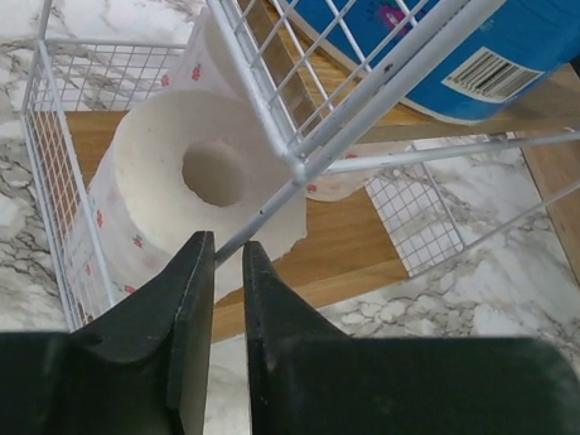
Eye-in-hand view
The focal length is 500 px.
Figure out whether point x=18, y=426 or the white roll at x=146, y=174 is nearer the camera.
Point x=18, y=426.

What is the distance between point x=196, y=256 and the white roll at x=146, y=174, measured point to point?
4.6 inches.

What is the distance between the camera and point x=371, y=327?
17.0 inches.

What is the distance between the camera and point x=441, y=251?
20.8 inches.

